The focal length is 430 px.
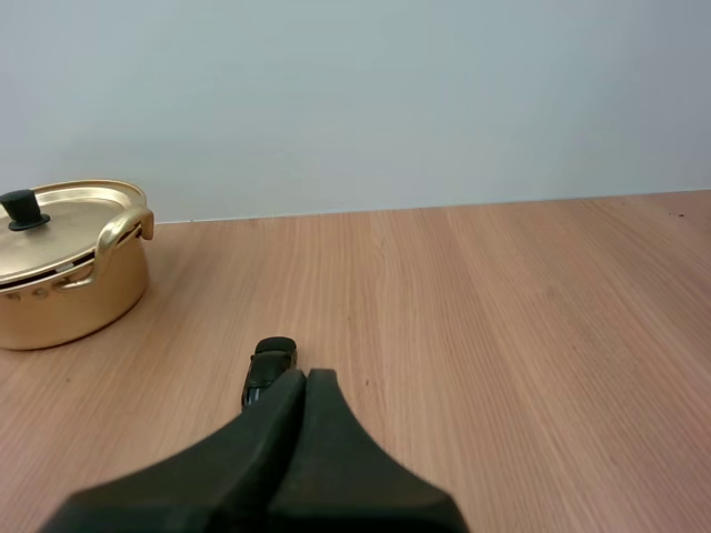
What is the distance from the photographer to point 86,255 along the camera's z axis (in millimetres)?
303

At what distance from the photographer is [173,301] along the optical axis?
0.37m

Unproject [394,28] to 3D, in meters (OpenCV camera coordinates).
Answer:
(0.033, -0.218, 0.384)

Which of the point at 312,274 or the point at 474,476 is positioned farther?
the point at 312,274

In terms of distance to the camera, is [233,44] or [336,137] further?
[336,137]

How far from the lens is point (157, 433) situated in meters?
0.26

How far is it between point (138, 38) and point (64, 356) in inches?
11.08

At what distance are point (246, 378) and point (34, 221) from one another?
0.22m

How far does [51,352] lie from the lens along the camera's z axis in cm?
32.5

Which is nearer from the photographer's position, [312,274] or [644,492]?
[644,492]

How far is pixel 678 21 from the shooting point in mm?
386

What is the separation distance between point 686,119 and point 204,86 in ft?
1.58

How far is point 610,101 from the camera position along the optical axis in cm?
42.5

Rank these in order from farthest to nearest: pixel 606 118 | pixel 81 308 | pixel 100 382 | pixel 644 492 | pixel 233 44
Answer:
pixel 606 118 → pixel 233 44 → pixel 81 308 → pixel 100 382 → pixel 644 492

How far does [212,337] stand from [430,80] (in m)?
0.31

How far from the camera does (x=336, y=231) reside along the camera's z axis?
454mm

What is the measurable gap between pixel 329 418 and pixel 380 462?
0.070 feet

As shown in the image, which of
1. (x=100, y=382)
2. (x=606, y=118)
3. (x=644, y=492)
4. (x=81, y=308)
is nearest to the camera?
(x=644, y=492)

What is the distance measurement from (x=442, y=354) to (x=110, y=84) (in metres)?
0.39

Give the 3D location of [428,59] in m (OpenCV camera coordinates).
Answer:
(0.065, -0.197, 0.399)

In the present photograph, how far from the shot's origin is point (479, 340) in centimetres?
30.9

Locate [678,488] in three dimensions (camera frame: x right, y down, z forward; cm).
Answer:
(16.1, 10.9, 21.4)

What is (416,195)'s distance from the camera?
1.572 ft
